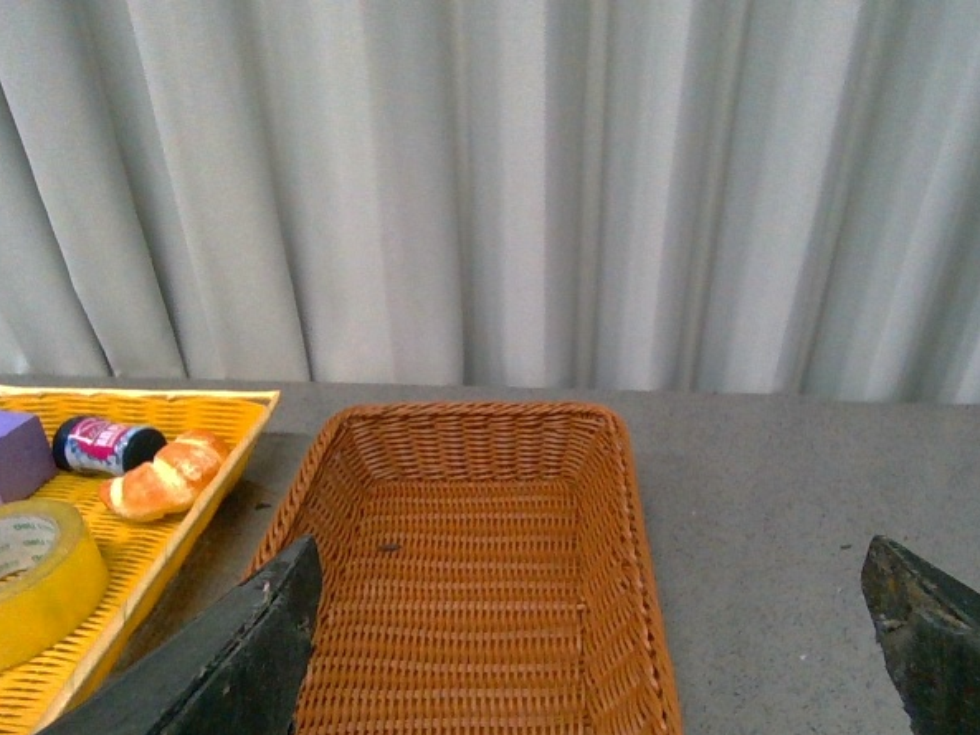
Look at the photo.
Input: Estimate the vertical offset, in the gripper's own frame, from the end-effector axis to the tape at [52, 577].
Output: In the gripper's frame, the vertical correction needed to align with the tape at [52, 577] is 228 mm down.
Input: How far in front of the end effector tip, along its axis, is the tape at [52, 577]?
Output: 222 mm forward.
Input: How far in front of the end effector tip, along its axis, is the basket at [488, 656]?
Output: 195 mm forward.
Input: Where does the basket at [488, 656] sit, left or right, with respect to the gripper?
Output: Left!
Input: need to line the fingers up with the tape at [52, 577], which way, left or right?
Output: Left for the tape at [52, 577].
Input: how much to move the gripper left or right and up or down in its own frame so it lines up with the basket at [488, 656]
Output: It's 31 mm left and 266 mm down in the gripper's frame.
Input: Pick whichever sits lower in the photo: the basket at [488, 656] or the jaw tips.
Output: In the photo, the basket at [488, 656] appears lower than the jaw tips.
